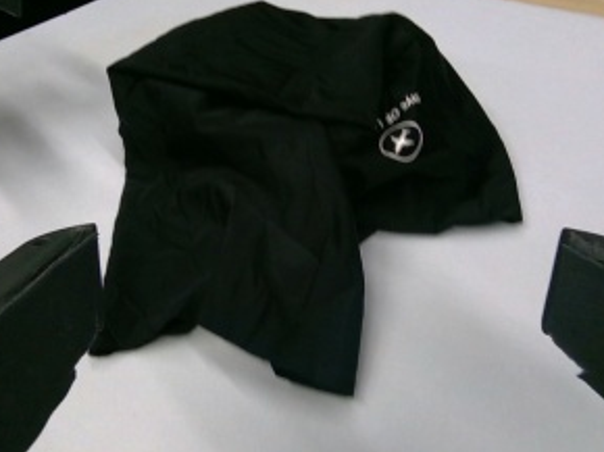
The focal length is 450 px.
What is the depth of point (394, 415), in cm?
17.1
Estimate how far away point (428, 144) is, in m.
0.23
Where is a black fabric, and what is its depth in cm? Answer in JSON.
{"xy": [282, 105], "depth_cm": 23.0}
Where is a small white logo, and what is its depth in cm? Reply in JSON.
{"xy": [400, 142], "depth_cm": 22.9}
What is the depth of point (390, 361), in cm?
18.6
